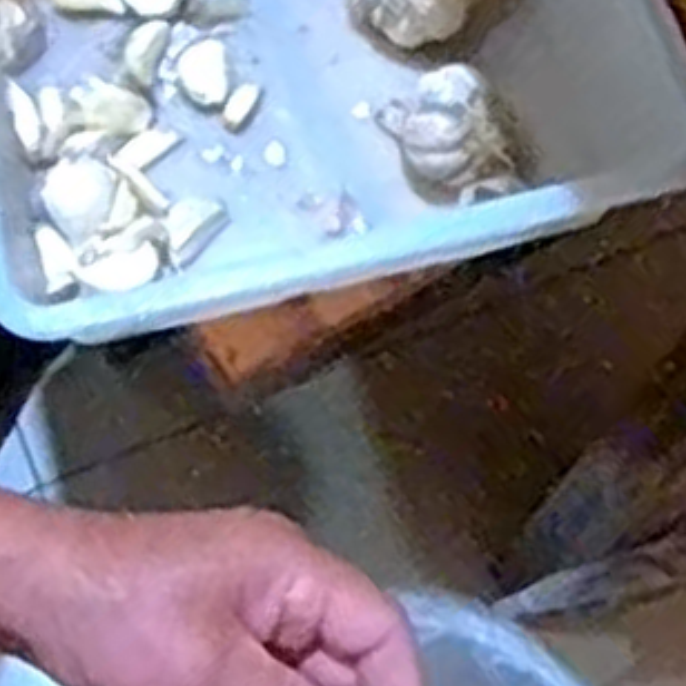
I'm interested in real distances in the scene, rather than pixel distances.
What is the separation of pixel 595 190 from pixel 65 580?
23.6 centimetres

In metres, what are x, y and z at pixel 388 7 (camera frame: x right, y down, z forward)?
(0.019, -0.137, 0.609)

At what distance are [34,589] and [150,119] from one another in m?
0.236

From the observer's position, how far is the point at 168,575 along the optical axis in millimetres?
446

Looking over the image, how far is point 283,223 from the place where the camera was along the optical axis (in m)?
0.599

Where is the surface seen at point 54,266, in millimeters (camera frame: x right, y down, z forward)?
(-112, -30, 575)

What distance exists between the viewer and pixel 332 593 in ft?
1.496

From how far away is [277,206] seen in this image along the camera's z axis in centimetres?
60.2

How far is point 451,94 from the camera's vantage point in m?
0.581

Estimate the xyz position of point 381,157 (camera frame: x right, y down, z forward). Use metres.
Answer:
(0.016, -0.076, 0.613)

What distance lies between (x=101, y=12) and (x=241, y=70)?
66 millimetres

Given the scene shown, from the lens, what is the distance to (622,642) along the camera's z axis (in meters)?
0.970

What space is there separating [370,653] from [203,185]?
22.3cm

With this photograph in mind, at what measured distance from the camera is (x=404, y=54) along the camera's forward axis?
634mm

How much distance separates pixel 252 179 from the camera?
2.004ft

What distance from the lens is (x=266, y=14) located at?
0.635m
